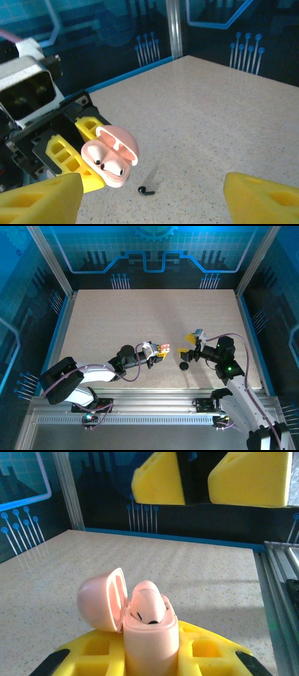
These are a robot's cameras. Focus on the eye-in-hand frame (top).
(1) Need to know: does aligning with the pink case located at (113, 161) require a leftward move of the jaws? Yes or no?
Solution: yes
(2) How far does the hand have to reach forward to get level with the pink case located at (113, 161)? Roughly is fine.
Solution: roughly 2in
